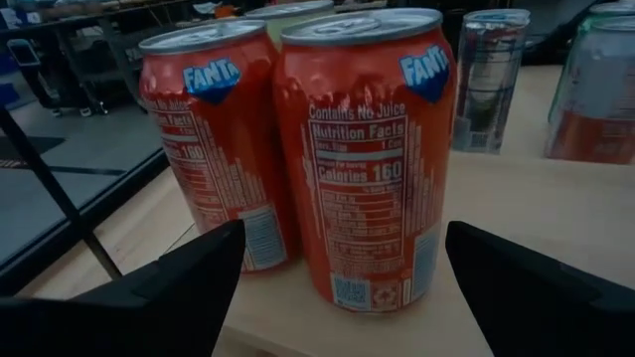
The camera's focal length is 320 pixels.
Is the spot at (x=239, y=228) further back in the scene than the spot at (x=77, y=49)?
no
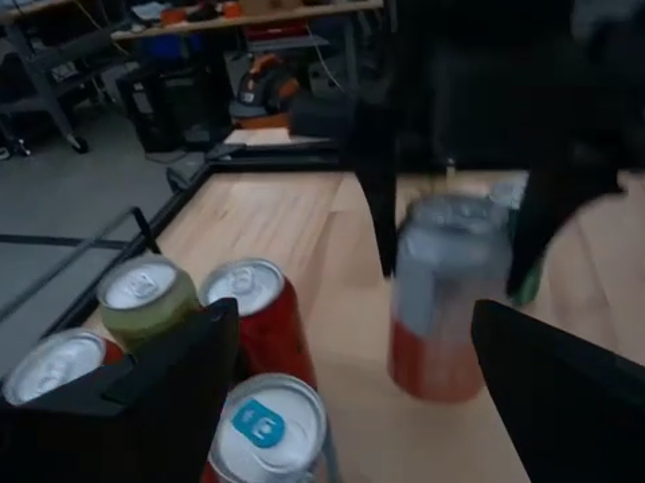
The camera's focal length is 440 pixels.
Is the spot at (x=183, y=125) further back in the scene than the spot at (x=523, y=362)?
yes
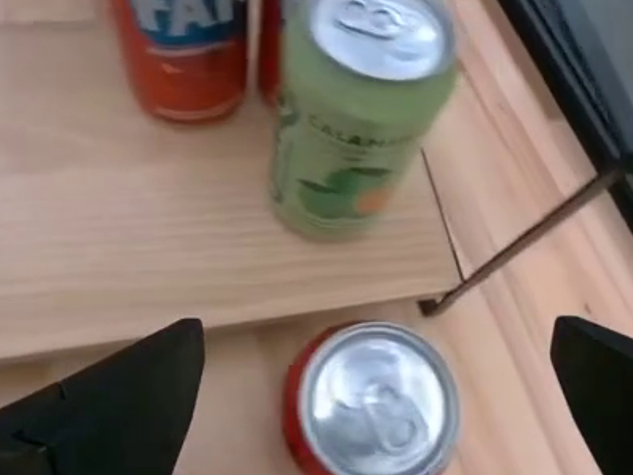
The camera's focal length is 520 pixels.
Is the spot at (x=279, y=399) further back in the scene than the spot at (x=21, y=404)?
yes
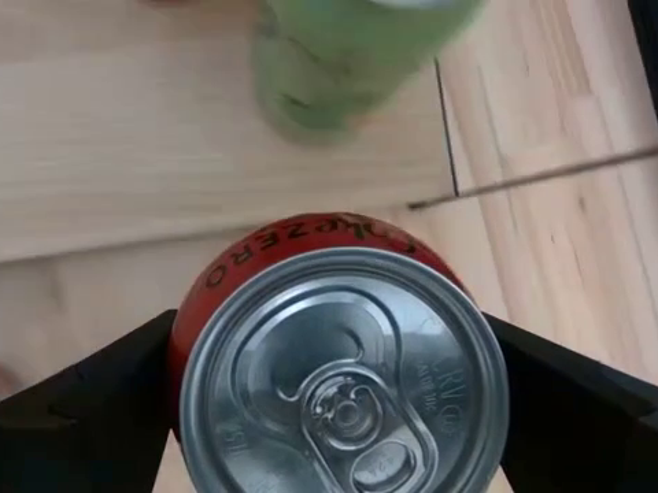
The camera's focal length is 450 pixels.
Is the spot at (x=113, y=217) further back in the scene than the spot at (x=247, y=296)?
yes
